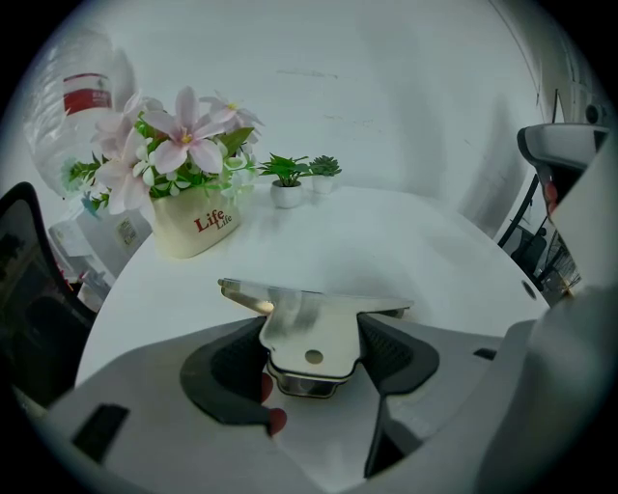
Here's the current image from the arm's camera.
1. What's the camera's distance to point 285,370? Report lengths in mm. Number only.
60
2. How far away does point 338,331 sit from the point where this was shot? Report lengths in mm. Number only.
79
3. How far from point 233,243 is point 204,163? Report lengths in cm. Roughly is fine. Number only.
11
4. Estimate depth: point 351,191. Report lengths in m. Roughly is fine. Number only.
0.38
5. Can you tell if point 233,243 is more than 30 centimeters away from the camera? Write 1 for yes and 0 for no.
0
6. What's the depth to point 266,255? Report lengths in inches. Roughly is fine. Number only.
7
